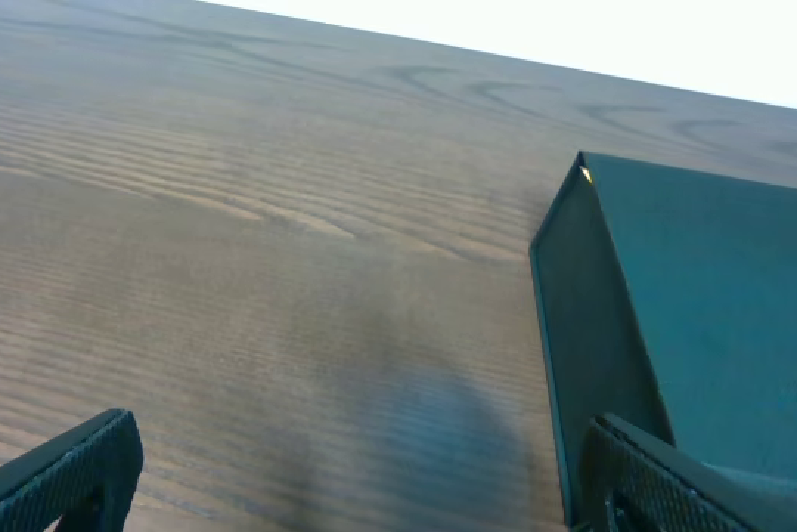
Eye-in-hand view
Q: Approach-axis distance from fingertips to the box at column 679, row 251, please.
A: I'd say 12.9 cm.
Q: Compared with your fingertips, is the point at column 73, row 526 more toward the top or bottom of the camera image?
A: The point at column 73, row 526 is nearer the bottom of the camera image than the fingertips.
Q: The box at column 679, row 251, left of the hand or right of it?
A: Easy: right.
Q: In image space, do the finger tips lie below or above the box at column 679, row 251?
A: The finger tips appear below the box at column 679, row 251 in the picture.
